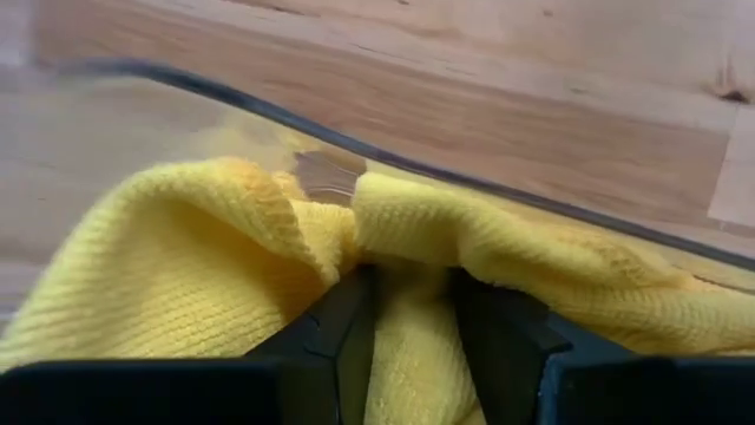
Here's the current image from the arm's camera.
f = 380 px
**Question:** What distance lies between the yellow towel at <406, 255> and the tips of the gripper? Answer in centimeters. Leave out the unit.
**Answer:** 0.8

